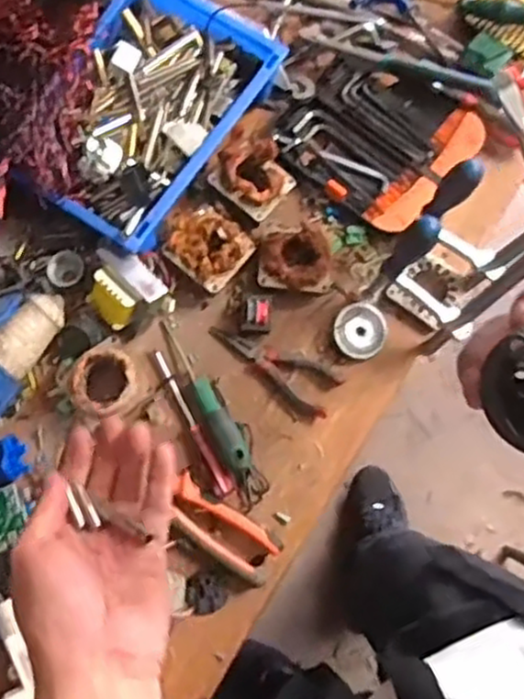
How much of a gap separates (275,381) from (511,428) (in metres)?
0.592

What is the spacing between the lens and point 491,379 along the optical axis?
238 millimetres

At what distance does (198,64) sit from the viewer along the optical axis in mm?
812

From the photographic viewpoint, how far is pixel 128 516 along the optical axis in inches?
16.14

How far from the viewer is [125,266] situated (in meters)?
0.771

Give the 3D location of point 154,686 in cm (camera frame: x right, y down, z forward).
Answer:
(-5.1, 15.5, 34.4)

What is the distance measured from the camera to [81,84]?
2.576 ft

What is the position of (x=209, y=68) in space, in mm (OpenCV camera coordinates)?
(-61, -328, 810)

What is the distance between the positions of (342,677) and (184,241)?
2.999 ft

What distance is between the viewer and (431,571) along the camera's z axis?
772 millimetres

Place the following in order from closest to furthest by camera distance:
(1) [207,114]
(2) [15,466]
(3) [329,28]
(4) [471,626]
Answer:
(4) [471,626] < (2) [15,466] < (1) [207,114] < (3) [329,28]

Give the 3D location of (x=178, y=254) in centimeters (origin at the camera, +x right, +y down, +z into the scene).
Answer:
(-9.5, -10.8, 80.0)

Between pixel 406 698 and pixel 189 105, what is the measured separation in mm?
627

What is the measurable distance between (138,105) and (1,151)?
6.57 inches

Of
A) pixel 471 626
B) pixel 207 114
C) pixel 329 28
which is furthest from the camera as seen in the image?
pixel 329 28

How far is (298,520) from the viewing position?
79.4 centimetres

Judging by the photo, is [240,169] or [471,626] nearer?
[471,626]

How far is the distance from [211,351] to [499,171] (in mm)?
434

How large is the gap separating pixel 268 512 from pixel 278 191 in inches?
14.24

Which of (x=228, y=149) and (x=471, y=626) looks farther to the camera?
(x=228, y=149)

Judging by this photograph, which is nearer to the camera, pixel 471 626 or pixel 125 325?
pixel 471 626

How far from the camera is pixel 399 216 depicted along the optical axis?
868mm

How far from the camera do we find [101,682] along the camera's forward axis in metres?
0.327
